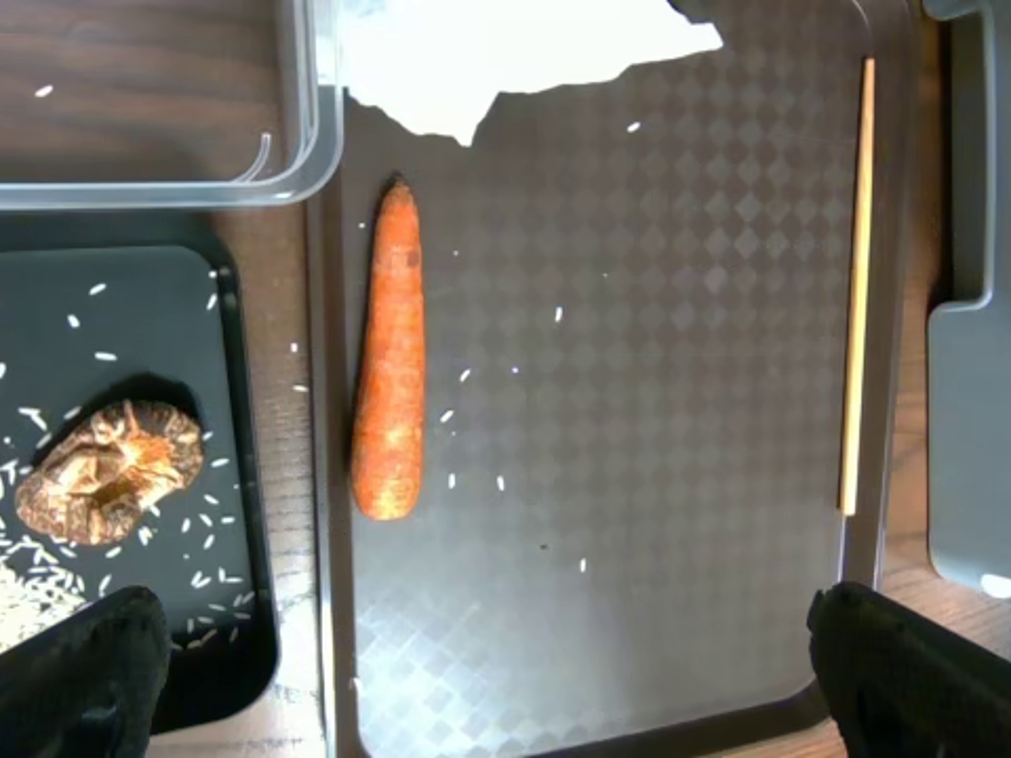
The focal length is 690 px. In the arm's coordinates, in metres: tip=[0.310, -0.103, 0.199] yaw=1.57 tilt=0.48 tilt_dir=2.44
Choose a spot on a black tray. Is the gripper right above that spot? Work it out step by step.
Black tray: at (45, 255)
Spot straight below the gripper: (339, 414)
Offset right in the image ≈ -0.106 m
Offset up in the image ≈ 0.063 m
Image right, in the arm's axes = (cos(yaw), sin(yaw)) = (cos(1.57), sin(1.57)) = (0.001, 1.000)
Image up, in the arm's axes = (-sin(yaw), cos(yaw)) = (-1.000, 0.001)
Move = offset right × image right + offset up × image up = -0.106 × (0.001, 1.000) + 0.063 × (-1.000, 0.001) = (-0.063, -0.106) m
Goal = tip + move = (0.310, -0.103) + (-0.063, -0.106) = (0.247, -0.209) m
Length of the move = √((-0.063)² + (-0.106)²) = 0.123 m
Lined up (within 0.02 m)? 0.123 ≥ 0.02, so no
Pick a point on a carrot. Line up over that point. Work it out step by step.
Carrot: at (390, 407)
Spot straight below the gripper: (339, 414)
Offset right in the image ≈ 0.018 m
Offset up in the image ≈ 0.005 m
Image right, in the arm's axes = (cos(yaw), sin(yaw)) = (cos(1.57), sin(1.57)) = (0.001, 1.000)
Image up, in the arm's axes = (-sin(yaw), cos(yaw)) = (-1.000, 0.001)
Move = offset right × image right + offset up × image up = 0.018 × (0.001, 1.000) + 0.005 × (-1.000, 0.001) = (-0.005, 0.018) m
Goal = tip + move = (0.310, -0.103) + (-0.005, 0.018) = (0.305, -0.085) m
Length of the move = √((-0.005)² + 0.018²) = 0.019 m
Lined up to begin with (within 0.02 m)? 0.019 < 0.02, so yes
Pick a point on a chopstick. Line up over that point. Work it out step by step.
Chopstick: at (868, 72)
Spot straight below the gripper: (339, 414)
Offset right in the image ≈ 0.269 m
Offset up in the image ≈ 0.170 m
Image right, in the arm's axes = (cos(yaw), sin(yaw)) = (cos(1.57), sin(1.57)) = (0.001, 1.000)
Image up, in the arm's axes = (-sin(yaw), cos(yaw)) = (-1.000, 0.001)
Move = offset right × image right + offset up × image up = 0.269 × (0.001, 1.000) + 0.170 × (-1.000, 0.001) = (-0.170, 0.269) m
Goal = tip + move = (0.310, -0.103) + (-0.170, 0.269) = (0.140, 0.166) m
Length of the move = √((-0.170)² + 0.269²) = 0.318 m
Lined up to begin with (within 0.02 m)? 0.318 ≥ 0.02, so no
